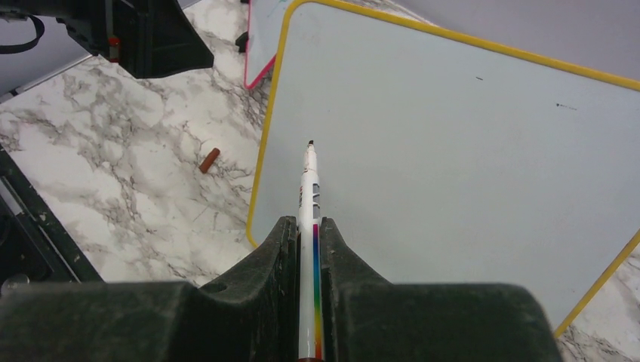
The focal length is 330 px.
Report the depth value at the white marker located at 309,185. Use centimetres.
It's about 16.0 cm away.
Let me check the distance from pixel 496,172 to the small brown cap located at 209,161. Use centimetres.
Estimated: 37.1 cm.
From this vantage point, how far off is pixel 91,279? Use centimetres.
Around 40.2 cm.
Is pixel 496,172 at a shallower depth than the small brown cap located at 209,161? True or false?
true
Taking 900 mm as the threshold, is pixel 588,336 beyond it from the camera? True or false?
false
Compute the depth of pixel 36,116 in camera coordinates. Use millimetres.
I'd estimate 516 mm.
